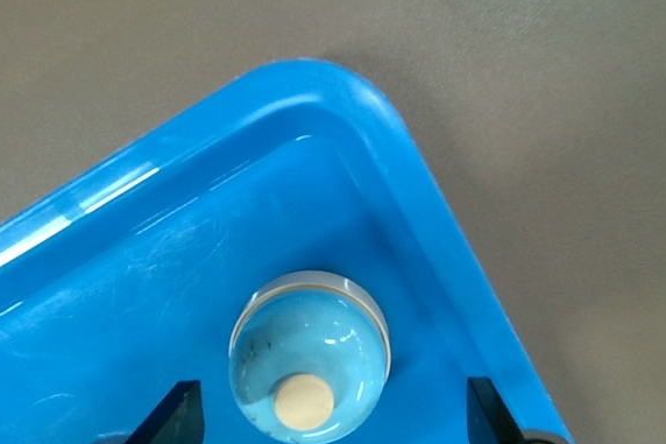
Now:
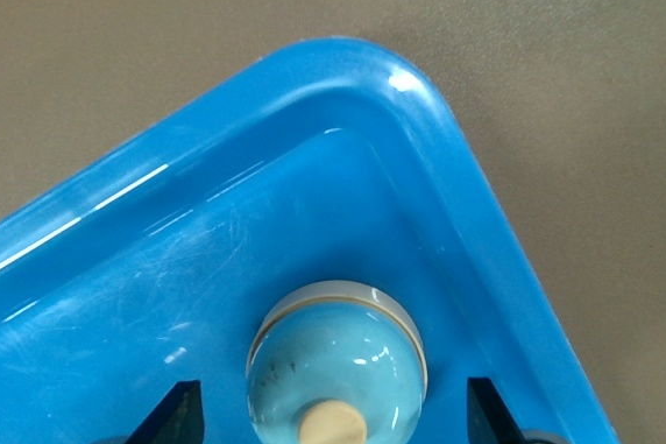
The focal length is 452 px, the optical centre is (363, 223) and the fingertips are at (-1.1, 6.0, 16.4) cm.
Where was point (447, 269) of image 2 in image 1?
[407, 260]
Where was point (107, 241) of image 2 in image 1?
[100, 239]
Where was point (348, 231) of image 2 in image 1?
[320, 227]
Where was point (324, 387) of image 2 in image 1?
[297, 363]
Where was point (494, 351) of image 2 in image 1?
[449, 332]
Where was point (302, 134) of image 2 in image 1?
[276, 141]
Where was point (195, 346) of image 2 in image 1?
[183, 331]
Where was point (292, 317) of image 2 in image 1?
[270, 303]
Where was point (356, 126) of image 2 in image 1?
[324, 134]
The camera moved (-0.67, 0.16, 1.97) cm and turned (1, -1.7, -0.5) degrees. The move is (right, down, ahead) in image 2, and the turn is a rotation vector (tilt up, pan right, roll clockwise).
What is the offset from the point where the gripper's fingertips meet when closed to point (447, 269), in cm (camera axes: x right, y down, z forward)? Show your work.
In image 1: (407, 260)
Lens distortion: small
Corrected for the turn = (407, 260) rotated by (-1, 1.7, 0.5) degrees = (420, 269)
Shift in x = 420 - 447 = -27 px
Pixels from centre = 420 - 363 = 57 px
Depth = (focal length * move right - pixels from centre * move ahead) / shift = (452 * (-0.67) - 57 * 1.97) / (-27) = (-302.84 - 112.29) / (-27) = -415.13 / (-27) = 15.4 cm
Right of the camera = (x - centre x) * depth / focal length = (447 - 363) * 15.4 / 452 = 2.9 cm
Down from the camera = (y - centre y) * depth / focal length = (269 - 223) * 15.4 / 452 = 1.6 cm
From the fingertips = (right, down, depth) - fingertips = (2.9, 1.6, 15.4) - (-1.1, 6.0, 16.4) = (4.0, -4.4, -1.0) cm
Would closing now pinch that exact spot? no
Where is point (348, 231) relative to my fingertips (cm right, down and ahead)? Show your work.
In image 1: (320, 227)
Lens distortion: small
Corrected for the turn = (320, 227) rotated by (-1, 1.7, 0.5) degrees = (333, 235)
Shift in x = 333 - 348 = -15 px
Pixels from centre = 333 - 363 = -30 px
Depth = (focal length * move right - pixels from centre * move ahead) / shift = (452 * (-0.67) - (-30) * 1.97) / (-15) = (-302.84 - (-59.1)) / (-15) = -243.74 / (-15) = 16.2 cm
Right of the camera = (x - centre x) * depth / focal length = (348 - 363) * 16.2 / 452 = -0.5 cm
Down from the camera = (y - centre y) * depth / focal length = (231 - 223) * 16.2 / 452 = 0.3 cm
From the fingertips = (right, down, depth) - fingertips = (-0.5, 0.3, 16.2) - (-1.1, 6.0, 16.4) = (0.6, -5.7, -0.2) cm
Would closing now pinch that exact spot? no
